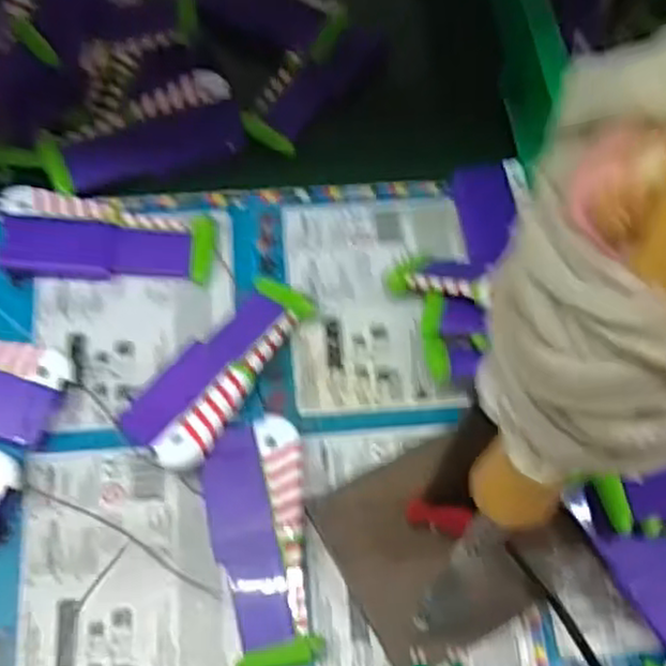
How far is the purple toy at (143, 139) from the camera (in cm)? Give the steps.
Endpoints: (50, 185), (238, 104)
Physical size ≈ 12.6 cm
Apparent size = √((238 - 50)² + (185 - 104)²) = 205 px
Focal length ≈ 760 px
Distance from the camera = focal length · physical size / apparent size = 760 · 12.6 / 205 = 46.7 cm
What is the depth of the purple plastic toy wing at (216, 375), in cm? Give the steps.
Endpoints: (288, 286), (157, 462)
Physical size ≈ 11.8 cm
Apparent size = √((288 - 157)² + (462 - 286)²) = 219 px
Distance from the camera = focal length · physical size / apparent size = 760 · 11.8 / 219 = 40.9 cm
